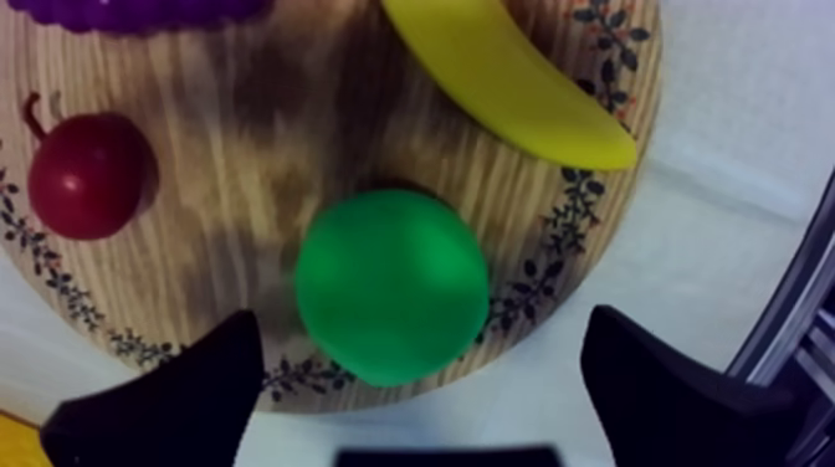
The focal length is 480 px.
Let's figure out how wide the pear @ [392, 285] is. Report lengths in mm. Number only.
67
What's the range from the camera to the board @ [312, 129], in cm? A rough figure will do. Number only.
19
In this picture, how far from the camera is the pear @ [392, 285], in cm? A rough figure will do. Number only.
15
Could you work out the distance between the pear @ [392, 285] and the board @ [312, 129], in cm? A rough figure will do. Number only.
8
